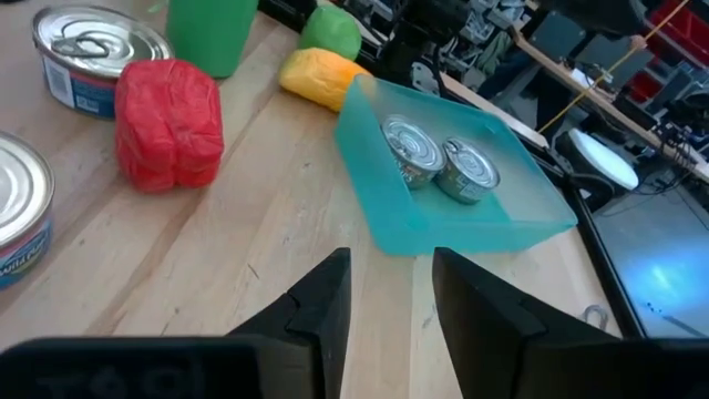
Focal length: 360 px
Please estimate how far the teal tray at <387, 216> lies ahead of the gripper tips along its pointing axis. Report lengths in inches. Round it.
7
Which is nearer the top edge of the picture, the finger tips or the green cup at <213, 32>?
the green cup at <213, 32>
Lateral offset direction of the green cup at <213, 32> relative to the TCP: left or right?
left
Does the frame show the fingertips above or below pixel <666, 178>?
below
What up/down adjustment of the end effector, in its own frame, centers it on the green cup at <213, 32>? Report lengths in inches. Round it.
3 up
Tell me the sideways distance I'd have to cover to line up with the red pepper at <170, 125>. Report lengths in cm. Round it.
13 left
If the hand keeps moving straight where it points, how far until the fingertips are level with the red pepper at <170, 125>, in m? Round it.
0.13
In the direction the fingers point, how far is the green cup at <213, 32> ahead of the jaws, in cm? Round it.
26
